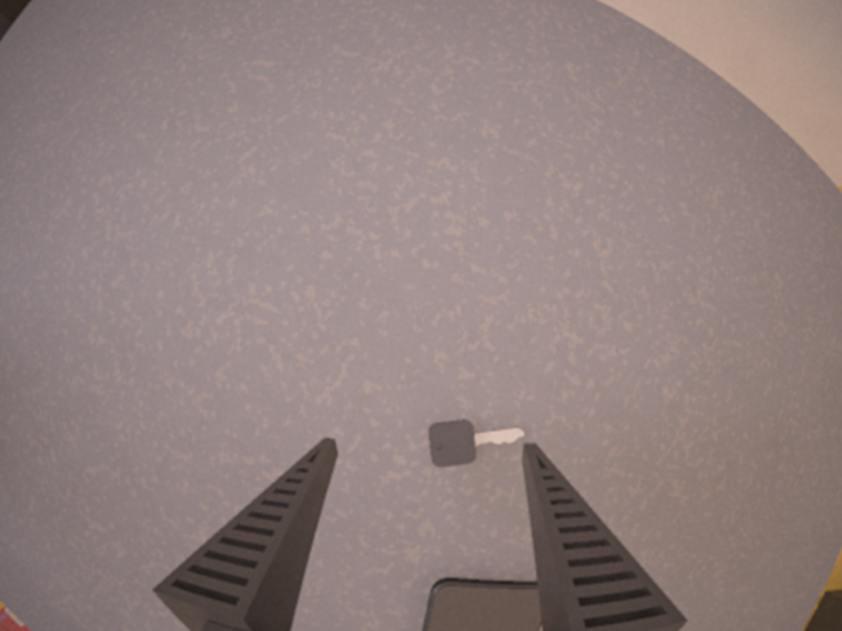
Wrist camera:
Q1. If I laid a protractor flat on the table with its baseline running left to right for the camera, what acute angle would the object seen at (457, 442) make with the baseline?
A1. 5 deg

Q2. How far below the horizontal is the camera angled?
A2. 83 deg

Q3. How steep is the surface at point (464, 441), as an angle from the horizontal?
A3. 0 deg

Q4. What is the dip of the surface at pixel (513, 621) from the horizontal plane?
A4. 0 deg

